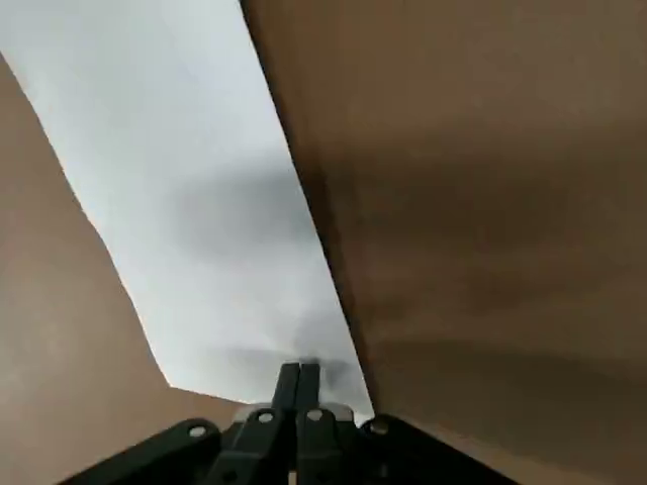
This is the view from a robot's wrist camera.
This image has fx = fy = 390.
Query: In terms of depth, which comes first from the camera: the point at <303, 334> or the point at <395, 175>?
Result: the point at <395, 175>
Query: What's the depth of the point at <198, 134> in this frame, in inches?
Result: 5.7 inches
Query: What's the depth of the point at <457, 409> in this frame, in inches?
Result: 5.1 inches
